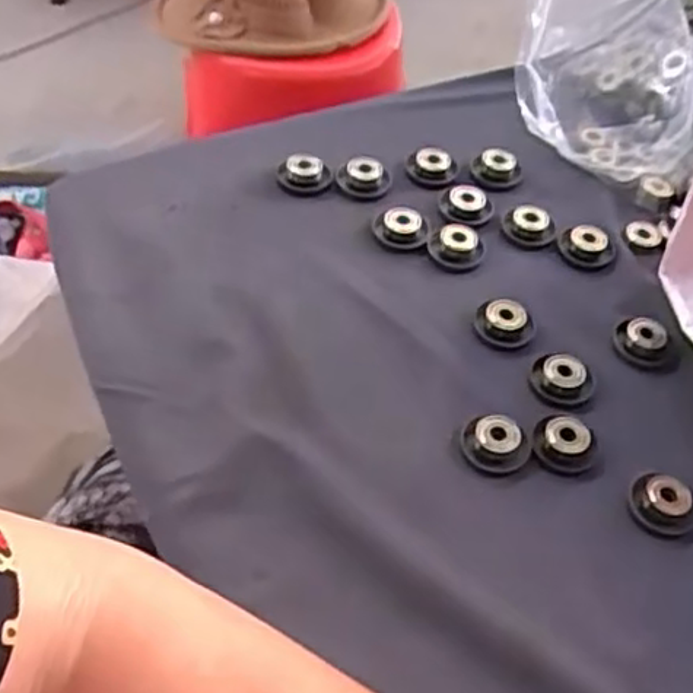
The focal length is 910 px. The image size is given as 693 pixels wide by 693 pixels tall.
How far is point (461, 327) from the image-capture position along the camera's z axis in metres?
0.493

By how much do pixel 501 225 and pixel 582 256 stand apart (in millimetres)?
52

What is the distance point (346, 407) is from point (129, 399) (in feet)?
0.345

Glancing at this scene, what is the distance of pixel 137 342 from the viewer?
0.465 metres

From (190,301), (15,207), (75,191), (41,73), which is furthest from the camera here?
(41,73)

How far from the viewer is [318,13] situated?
3.694 ft

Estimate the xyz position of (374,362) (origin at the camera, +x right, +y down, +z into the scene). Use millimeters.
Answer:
(15, 8, 474)

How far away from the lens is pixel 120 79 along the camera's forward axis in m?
1.409

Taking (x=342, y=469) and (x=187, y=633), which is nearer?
(x=187, y=633)

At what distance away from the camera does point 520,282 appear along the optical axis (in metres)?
0.521

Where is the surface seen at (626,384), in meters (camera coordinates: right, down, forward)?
(0.148, 0.020, 0.474)

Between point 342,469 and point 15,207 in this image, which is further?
point 15,207

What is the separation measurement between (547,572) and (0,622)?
0.234 meters

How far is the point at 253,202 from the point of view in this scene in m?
0.544

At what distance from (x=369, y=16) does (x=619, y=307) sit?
2.379ft

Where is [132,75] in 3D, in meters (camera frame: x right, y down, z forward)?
(-0.326, -0.415, 1.404)

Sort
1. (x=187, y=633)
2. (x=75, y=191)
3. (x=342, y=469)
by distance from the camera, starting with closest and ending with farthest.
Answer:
(x=187, y=633), (x=342, y=469), (x=75, y=191)

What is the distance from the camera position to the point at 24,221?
3.456 ft

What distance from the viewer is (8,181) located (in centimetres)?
110.5

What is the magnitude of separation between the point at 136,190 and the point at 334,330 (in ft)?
0.510

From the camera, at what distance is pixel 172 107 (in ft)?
4.288

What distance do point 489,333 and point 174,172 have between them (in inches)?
8.45

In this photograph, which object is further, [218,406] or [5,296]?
[5,296]
